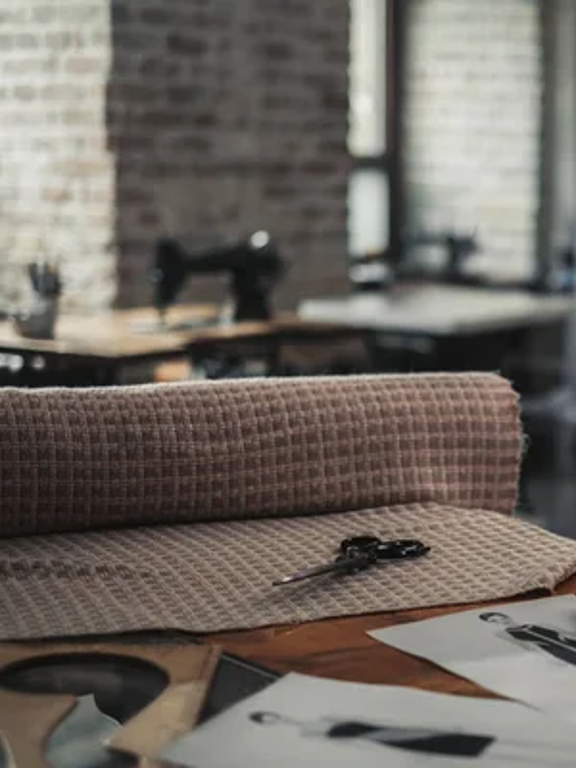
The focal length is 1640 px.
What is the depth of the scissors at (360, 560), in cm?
163.1
